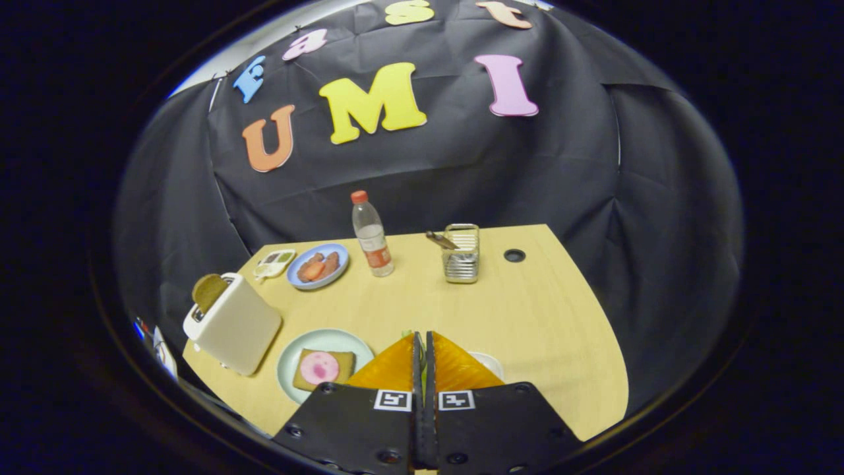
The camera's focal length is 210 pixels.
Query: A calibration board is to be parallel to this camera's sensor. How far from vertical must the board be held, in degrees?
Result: 30
